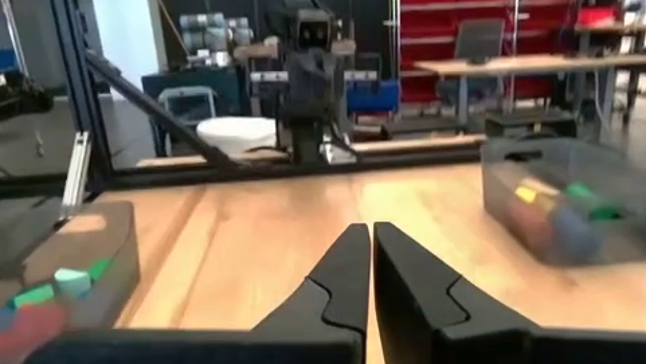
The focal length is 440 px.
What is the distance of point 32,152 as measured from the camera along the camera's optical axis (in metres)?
3.77

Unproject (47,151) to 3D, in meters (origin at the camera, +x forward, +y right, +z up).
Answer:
(3.764, -2.386, 0.270)

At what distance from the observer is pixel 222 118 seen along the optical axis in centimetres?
248.1

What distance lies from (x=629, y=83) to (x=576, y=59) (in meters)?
0.95

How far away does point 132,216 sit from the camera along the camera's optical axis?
45.7 cm

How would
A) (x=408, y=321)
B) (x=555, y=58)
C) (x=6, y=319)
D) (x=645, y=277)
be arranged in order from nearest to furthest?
(x=408, y=321)
(x=6, y=319)
(x=645, y=277)
(x=555, y=58)

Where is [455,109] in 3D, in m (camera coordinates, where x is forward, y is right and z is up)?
(3.424, 1.056, 0.578)

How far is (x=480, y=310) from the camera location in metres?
0.06

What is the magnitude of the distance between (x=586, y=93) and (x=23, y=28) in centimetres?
470.5

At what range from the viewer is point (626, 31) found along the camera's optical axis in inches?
134.16

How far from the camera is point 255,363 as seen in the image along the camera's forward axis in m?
0.04

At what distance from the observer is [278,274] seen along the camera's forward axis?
0.47m

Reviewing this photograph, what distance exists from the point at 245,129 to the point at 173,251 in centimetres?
158.1

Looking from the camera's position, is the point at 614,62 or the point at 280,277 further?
the point at 614,62

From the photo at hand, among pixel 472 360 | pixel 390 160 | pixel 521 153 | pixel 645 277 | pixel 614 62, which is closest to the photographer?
pixel 472 360

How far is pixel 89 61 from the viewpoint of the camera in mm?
676

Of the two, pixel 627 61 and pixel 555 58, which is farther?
pixel 555 58

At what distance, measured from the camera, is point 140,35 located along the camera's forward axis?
13.901ft

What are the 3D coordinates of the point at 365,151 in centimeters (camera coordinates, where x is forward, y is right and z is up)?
(81.7, 8.1, 5.9)

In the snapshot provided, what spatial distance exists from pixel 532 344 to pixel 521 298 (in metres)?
0.41

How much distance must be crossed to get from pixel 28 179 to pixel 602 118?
4.12 meters

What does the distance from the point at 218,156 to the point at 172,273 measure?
299mm

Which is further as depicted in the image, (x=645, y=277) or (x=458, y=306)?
(x=645, y=277)
